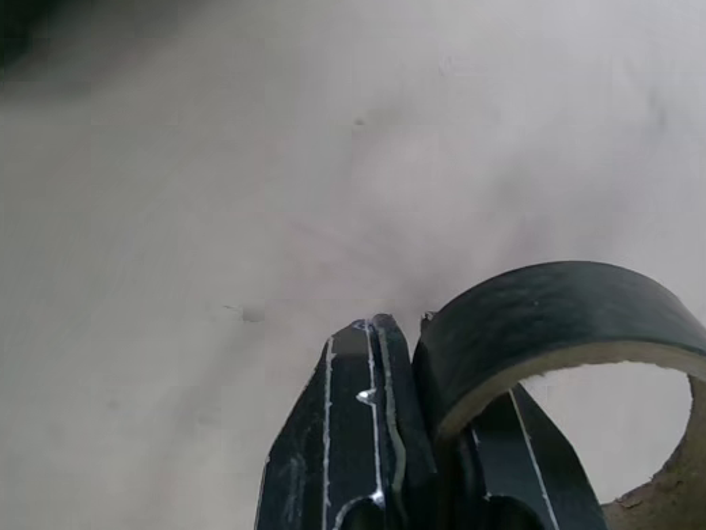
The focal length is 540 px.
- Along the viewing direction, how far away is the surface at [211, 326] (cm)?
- That's 10.9 centimeters.
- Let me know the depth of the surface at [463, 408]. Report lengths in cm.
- Approximately 6.5 centimeters.
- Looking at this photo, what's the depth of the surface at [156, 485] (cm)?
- Roughly 10.4 centimeters.
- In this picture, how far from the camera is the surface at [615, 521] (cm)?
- Estimated at 8.5 centimeters.
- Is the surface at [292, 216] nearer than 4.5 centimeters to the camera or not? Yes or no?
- no
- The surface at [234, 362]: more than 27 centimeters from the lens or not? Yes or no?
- no
